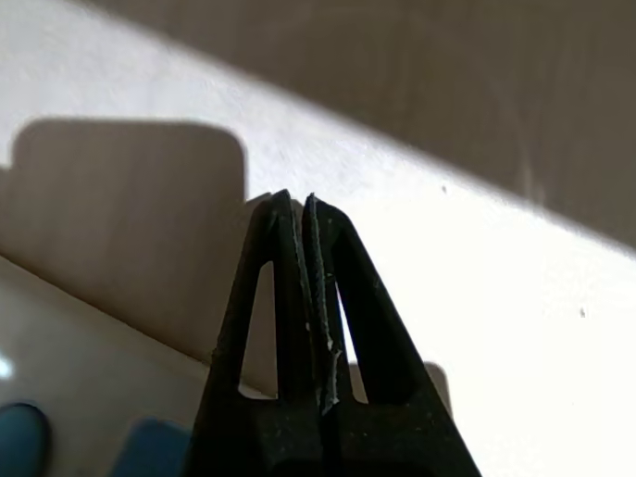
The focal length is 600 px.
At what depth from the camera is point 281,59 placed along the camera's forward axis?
5.44 inches

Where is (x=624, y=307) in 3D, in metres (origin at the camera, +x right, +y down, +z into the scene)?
(0.070, 0.016, 0.146)

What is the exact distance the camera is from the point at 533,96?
14.7cm

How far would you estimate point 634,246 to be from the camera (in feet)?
0.483

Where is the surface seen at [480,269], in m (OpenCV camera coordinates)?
(0.036, 0.007, 0.141)

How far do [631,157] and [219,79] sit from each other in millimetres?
98

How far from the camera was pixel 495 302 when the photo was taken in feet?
0.461

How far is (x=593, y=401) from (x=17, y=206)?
0.447ft

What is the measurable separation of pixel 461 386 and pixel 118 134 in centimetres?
9.5

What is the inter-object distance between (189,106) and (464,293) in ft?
0.247

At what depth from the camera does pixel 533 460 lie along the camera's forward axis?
140 mm

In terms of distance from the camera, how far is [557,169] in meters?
0.146

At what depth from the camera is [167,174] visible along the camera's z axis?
5.12 inches

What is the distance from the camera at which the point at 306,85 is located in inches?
5.47

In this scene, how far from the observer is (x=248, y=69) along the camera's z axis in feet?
0.448

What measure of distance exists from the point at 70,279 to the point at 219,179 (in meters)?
0.039

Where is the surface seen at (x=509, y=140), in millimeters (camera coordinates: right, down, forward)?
(44, -23, 146)

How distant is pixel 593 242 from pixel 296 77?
3.09 inches
